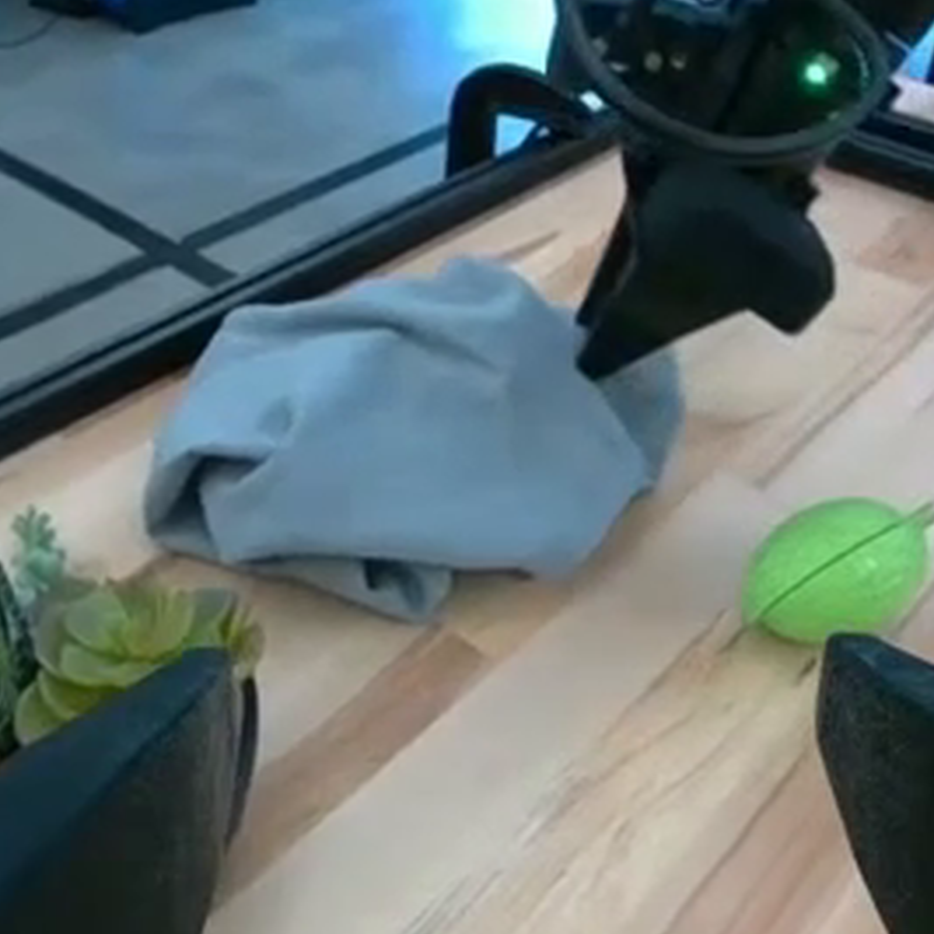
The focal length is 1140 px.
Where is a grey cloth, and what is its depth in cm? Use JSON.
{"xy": [393, 446], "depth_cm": 41.2}
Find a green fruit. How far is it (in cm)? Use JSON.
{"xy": [837, 571], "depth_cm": 38.9}
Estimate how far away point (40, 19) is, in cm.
350.0
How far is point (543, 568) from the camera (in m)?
0.404
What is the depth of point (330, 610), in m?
0.421
